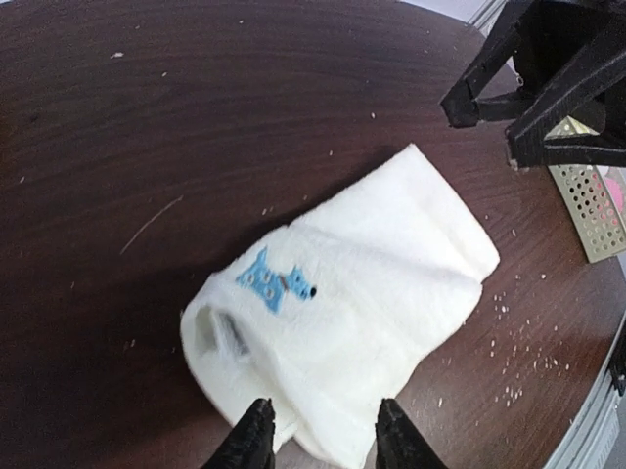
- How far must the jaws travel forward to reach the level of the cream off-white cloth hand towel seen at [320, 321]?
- approx. 94 mm
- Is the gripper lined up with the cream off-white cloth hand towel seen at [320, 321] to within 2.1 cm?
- no
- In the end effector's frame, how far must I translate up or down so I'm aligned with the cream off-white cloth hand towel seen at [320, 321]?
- down: 36 mm
